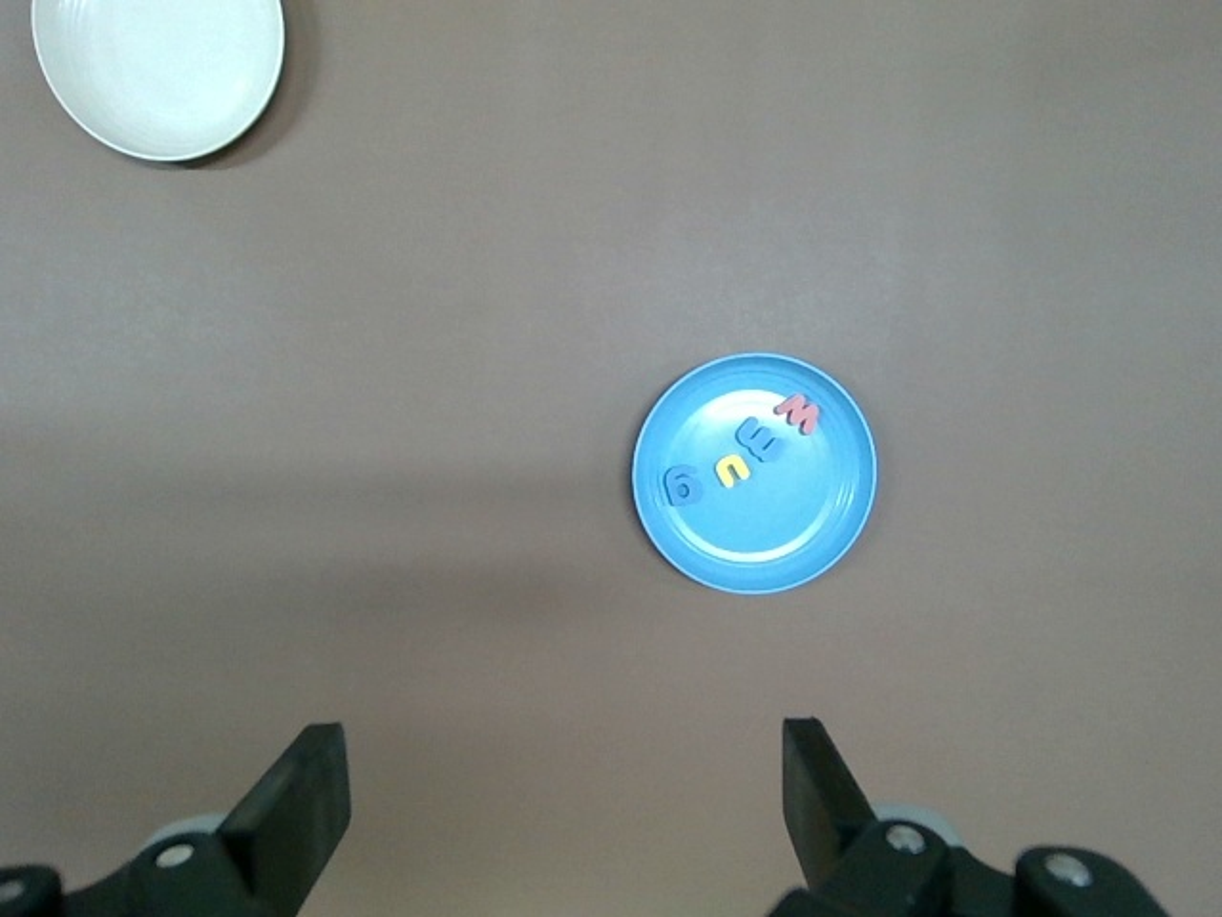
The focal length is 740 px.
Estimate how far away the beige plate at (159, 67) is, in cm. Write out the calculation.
Actual size ≈ 17.9 cm
Opposite edges: (46, 82), (277, 82)
Size in pixels = 277 - 46 = 231 px
Distance = focal length × actual size / size in pixels = 740 × 17.9 / 231 = 57.3 cm
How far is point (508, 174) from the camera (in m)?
0.599
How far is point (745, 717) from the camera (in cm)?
64.1
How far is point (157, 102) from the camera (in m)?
0.598
